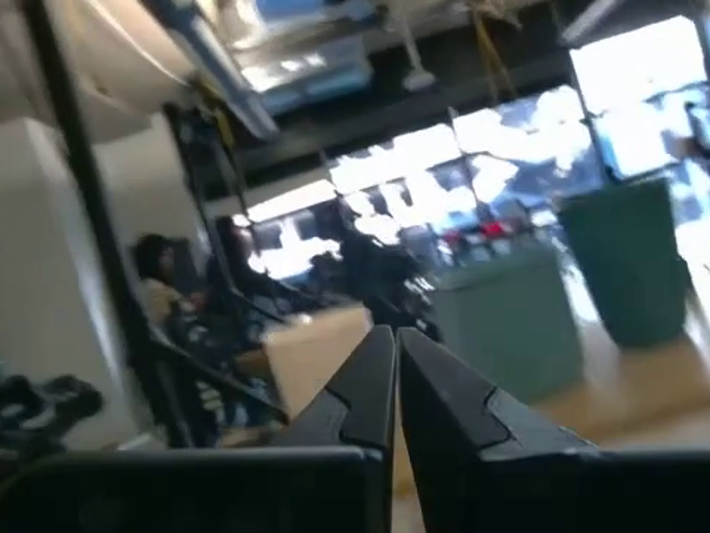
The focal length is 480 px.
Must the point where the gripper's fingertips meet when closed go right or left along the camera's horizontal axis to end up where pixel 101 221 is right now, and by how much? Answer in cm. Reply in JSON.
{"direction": "left", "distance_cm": 43.9}

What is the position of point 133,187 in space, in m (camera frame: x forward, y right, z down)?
(3.408, -1.562, -0.558)

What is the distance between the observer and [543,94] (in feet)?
11.160

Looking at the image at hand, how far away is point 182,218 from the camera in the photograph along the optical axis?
11.120 ft

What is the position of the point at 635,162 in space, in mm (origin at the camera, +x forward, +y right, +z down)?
(3301, 1954, -726)

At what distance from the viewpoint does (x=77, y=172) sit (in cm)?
82.1

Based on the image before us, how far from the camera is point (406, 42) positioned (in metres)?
3.471

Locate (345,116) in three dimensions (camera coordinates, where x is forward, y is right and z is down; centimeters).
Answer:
(359.6, -7.1, -112.0)

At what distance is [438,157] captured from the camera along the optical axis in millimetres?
3520

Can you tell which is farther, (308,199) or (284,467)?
(308,199)

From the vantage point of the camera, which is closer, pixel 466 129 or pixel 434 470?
pixel 434 470

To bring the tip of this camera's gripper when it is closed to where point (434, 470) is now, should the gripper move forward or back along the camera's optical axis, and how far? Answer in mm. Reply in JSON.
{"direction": "back", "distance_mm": 33}

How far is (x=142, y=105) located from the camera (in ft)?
10.956

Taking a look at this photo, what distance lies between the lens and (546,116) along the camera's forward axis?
3.404 meters

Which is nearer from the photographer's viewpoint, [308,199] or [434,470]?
[434,470]

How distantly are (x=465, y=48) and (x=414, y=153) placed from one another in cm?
83.6

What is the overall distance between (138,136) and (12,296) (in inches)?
52.52

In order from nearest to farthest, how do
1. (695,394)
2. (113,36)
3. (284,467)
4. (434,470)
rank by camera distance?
(284,467)
(434,470)
(695,394)
(113,36)

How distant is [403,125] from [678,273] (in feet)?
11.043

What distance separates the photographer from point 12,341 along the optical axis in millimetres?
2996

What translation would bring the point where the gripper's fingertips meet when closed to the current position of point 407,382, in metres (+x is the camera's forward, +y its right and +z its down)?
(-0.021, -0.003, 0.002)

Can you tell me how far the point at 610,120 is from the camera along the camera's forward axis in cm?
332.1

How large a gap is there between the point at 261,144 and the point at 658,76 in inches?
112.38

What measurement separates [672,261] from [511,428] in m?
0.363

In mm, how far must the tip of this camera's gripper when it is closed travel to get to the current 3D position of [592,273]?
318

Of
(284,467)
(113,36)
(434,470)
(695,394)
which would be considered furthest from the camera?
(113,36)

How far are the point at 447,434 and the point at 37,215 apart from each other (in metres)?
3.543
